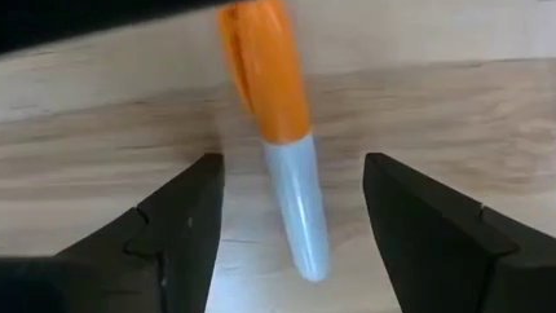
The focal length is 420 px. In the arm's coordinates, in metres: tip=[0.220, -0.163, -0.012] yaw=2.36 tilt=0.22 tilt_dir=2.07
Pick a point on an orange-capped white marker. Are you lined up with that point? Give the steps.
Orange-capped white marker: pixel (254, 21)
Spot straight below the gripper: (297, 175)
Gap right in the picture ~ -0.013 m
Gap up in the picture ~ 0.042 m
Picture right, in the arm's axes = (cos(yaw), sin(yaw)) = (cos(2.36), sin(2.36)) = (-0.710, 0.704)
Picture up, in the arm's axes = (-sin(yaw), cos(yaw)) = (-0.704, -0.710)
Move = gap right * picture right + gap up * picture up = -0.013 * (-0.710, 0.704) + 0.042 * (-0.704, -0.710) = (-0.020, -0.039) m
Target = tip + move = (0.220, -0.163) + (-0.020, -0.039) = (0.200, -0.202) m
Distance to move = sqrt((-0.020)**2 + (-0.039)**2) = 0.044 m
Lined up (within 0.02 m)? 0.044 >= 0.02, so no
